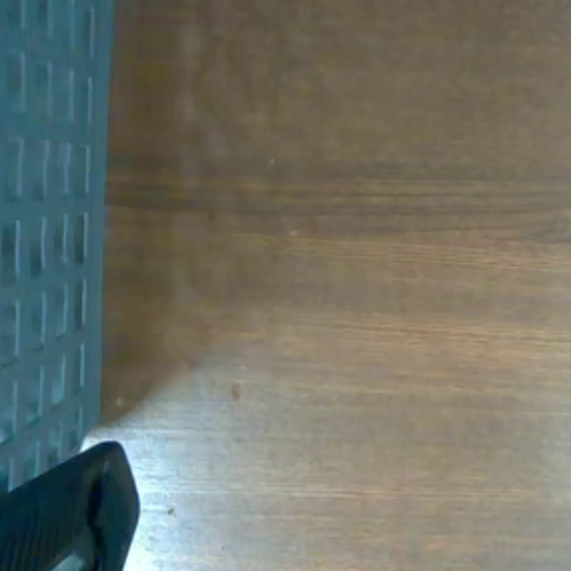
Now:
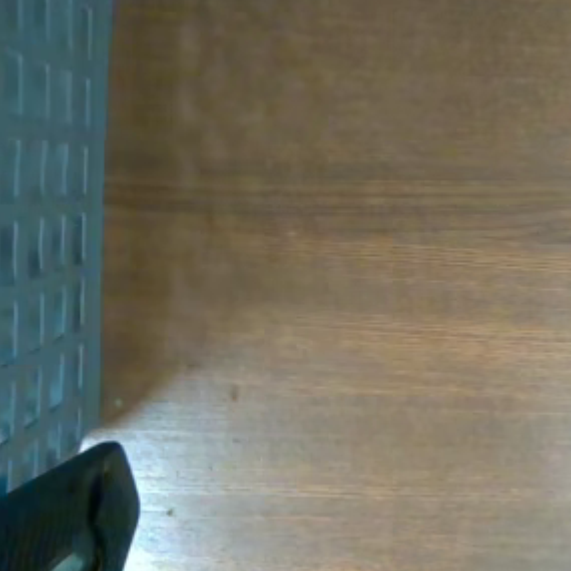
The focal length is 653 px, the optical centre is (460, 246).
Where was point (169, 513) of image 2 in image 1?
[170, 513]
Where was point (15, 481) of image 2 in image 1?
[16, 480]
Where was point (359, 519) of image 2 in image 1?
[360, 519]
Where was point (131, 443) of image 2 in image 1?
[131, 442]
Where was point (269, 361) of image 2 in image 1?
[270, 361]
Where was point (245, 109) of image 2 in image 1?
[247, 108]
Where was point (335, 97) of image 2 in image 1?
[337, 96]
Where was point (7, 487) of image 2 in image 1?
[8, 486]
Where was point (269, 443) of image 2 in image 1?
[270, 443]
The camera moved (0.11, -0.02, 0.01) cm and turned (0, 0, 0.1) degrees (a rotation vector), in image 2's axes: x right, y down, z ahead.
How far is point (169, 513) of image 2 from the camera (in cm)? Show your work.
Same point in image 1: (170, 513)
Lens distortion: small
Without the rotation = (170, 513) rotated by (0, 0, -0.1) degrees = (170, 514)
Parallax in x = 170 - 169 = 1 px, too small to triangulate
Depth ~ 41.8 cm
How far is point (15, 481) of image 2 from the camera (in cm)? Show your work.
Same point in image 1: (16, 480)
Lens distortion: too large to triangulate
Depth ~ 31.3 cm
